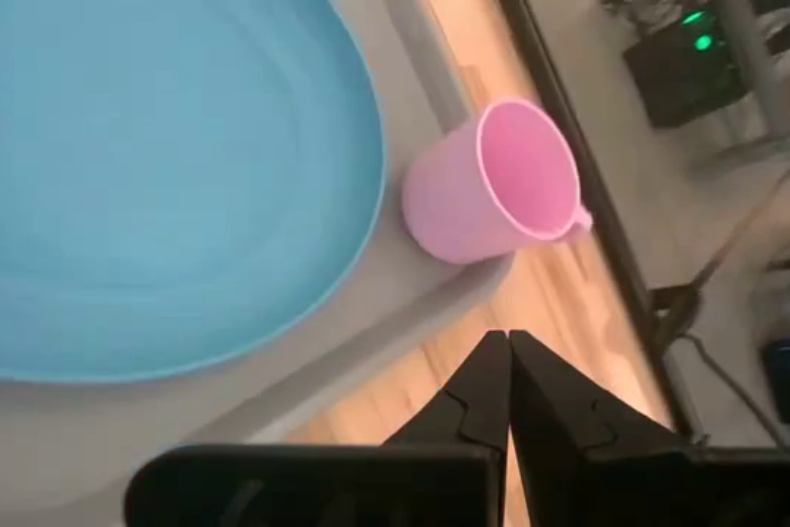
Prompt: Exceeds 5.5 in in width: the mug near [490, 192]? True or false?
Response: False.

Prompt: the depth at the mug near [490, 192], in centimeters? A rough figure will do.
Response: Maybe 26 cm.

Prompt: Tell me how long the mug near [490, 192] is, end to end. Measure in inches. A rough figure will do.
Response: 5 in.

